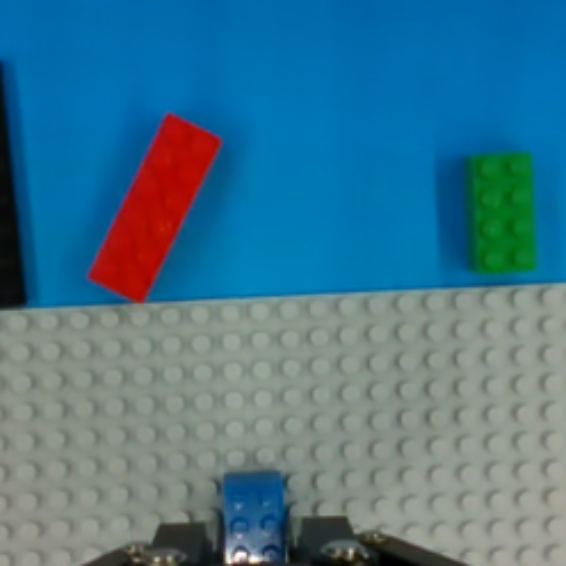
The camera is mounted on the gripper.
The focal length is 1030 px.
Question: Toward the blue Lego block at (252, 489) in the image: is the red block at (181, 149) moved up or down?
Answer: down

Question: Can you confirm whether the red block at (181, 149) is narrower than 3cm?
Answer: yes

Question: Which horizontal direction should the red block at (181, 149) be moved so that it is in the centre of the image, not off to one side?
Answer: right

